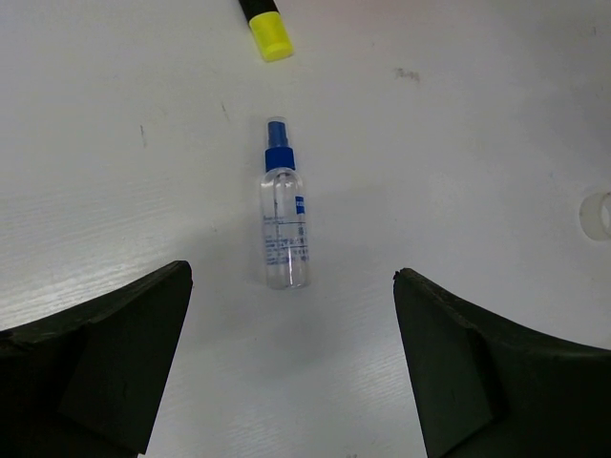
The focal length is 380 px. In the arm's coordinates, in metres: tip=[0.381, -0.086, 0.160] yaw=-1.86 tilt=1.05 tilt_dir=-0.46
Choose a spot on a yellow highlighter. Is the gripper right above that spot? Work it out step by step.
Yellow highlighter: pixel (262, 13)
Spot straight below the gripper: (243, 279)
Offset right in the image ≈ 0.004 m
Offset up in the image ≈ 0.210 m
Image right, in the arm's axes = (cos(yaw), sin(yaw)) = (cos(-1.86), sin(-1.86)) = (-0.285, -0.958)
Image up, in the arm's axes = (-sin(yaw), cos(yaw)) = (0.958, -0.285)
Move = offset right * image right + offset up * image up = 0.004 * (-0.285, -0.958) + 0.210 * (0.958, -0.285) = (0.200, -0.064) m
New position = tip + move = (0.381, -0.086) + (0.200, -0.064) = (0.581, -0.150) m
Length of the move = sqrt(0.200^2 + (-0.064)^2) = 0.210 m
Lined up (within 0.02 m)? 0.210 >= 0.02, so no
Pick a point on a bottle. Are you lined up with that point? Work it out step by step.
Bottle: pixel (283, 205)
Spot straight below the gripper: (243, 279)
Offset right in the image ≈ 0.023 m
Offset up in the image ≈ 0.055 m
Image right, in the arm's axes = (cos(yaw), sin(yaw)) = (cos(-1.86), sin(-1.86)) = (-0.285, -0.958)
Image up, in the arm's axes = (-sin(yaw), cos(yaw)) = (0.958, -0.285)
Move = offset right * image right + offset up * image up = 0.023 * (-0.285, -0.958) + 0.055 * (0.958, -0.285) = (0.046, -0.038) m
New position = tip + move = (0.381, -0.086) + (0.046, -0.038) = (0.427, -0.124) m
Length of the move = sqrt(0.046^2 + (-0.038)^2) = 0.060 m
Lined up (within 0.02 m)? 0.060 >= 0.02, so no
